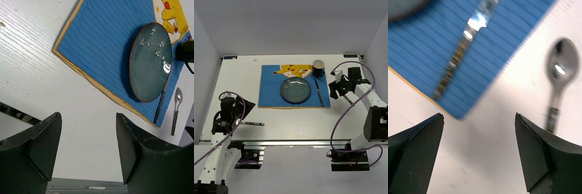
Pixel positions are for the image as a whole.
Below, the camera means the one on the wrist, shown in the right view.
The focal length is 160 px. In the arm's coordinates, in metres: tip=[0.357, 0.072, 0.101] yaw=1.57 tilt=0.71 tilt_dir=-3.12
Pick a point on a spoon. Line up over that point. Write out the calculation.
Spoon: pixel (560, 76)
Spot straight below the gripper: (482, 100)
Error right in the picture: about 0.112 m
Error up in the picture: about 0.036 m
Picture right, in the arm's axes = (cos(yaw), sin(yaw)) = (cos(1.57), sin(1.57)) = (0.001, 1.000)
Picture up, in the arm's axes = (-sin(yaw), cos(yaw)) = (-1.000, 0.001)
Move = error right * picture right + error up * picture up = 0.112 * (0.001, 1.000) + 0.036 * (-1.000, 0.001) = (-0.036, 0.112) m
New position = tip + move = (0.357, 0.072) + (-0.036, 0.112) = (0.321, 0.184) m
Distance to move = sqrt((-0.036)^2 + 0.112^2) = 0.118 m
Lined up to begin with (within 0.02 m)? 0.118 >= 0.02, so no
